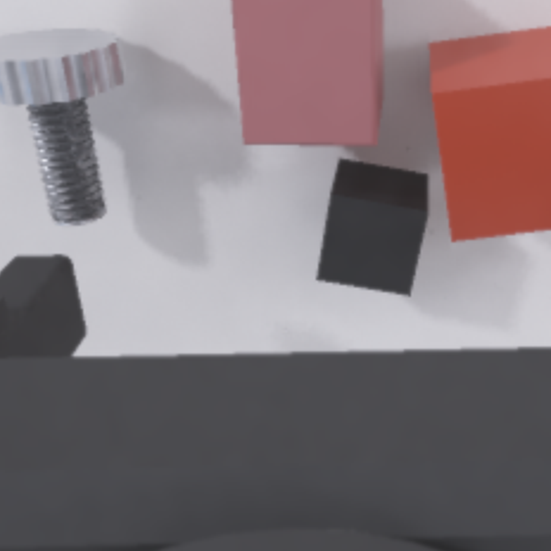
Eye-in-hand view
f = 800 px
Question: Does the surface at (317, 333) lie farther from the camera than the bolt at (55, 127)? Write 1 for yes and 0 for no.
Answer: 1

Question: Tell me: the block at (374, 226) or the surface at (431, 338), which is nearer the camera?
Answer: The closer one is the block at (374, 226).

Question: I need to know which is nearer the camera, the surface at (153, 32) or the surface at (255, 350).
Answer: the surface at (153, 32)

